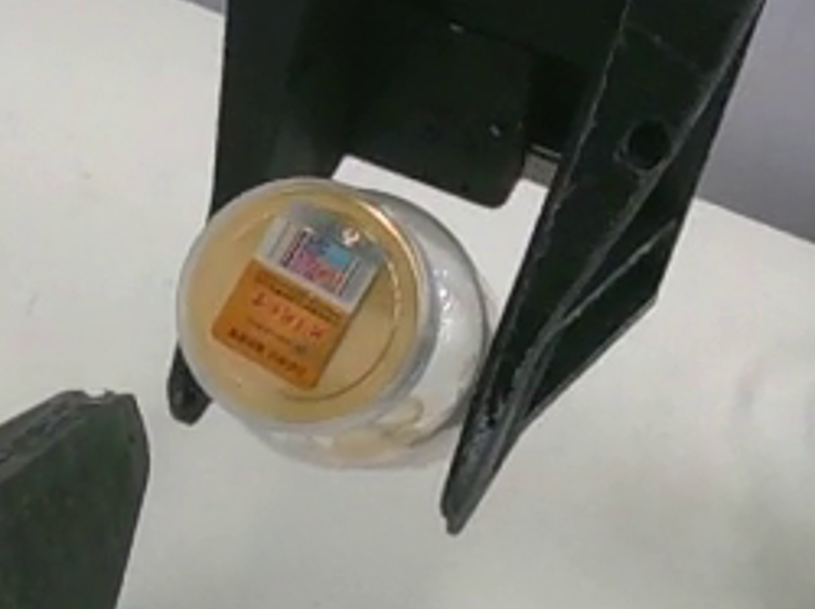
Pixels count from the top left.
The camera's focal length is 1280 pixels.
The physical width of the sticker at [288, 307] comes out to 1.8cm.
